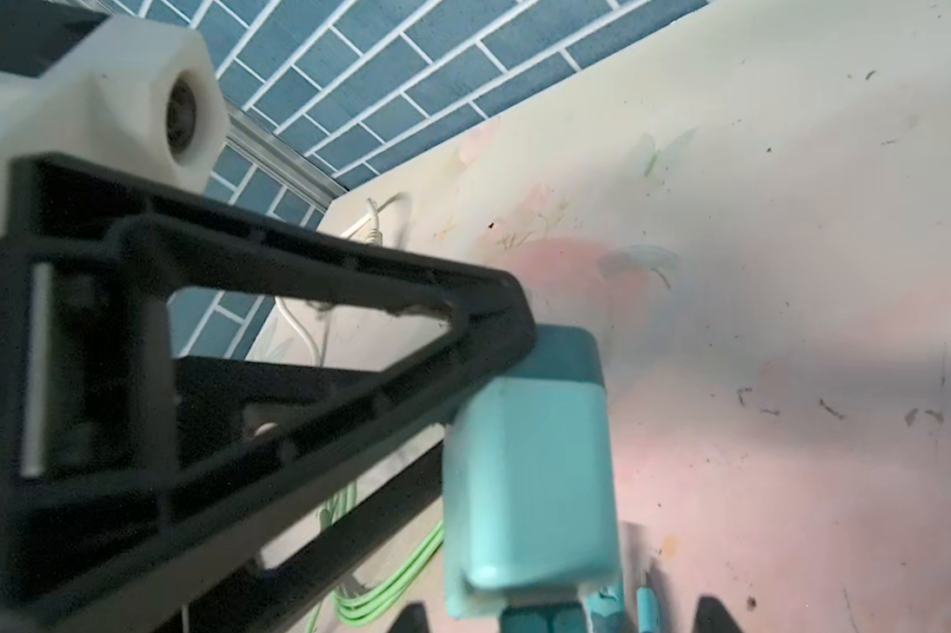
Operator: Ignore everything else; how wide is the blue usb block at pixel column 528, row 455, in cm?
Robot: 2.9
